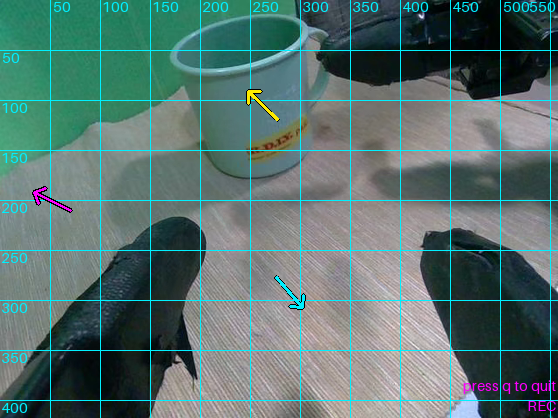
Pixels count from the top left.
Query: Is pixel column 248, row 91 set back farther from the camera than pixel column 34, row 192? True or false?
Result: False
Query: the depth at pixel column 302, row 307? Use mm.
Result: 174 millimetres
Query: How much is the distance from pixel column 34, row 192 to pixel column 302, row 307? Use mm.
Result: 227 millimetres
